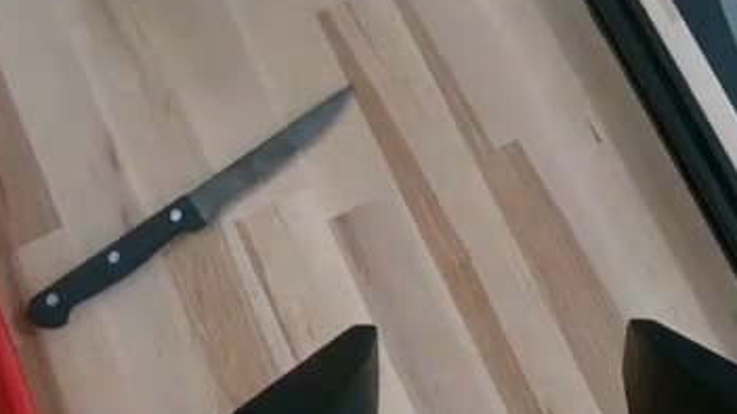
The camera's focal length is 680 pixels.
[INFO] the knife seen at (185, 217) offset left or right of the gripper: left: 14.5 cm
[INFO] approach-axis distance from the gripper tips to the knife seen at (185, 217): 25.0 cm
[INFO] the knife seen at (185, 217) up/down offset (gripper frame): down: 6.5 cm
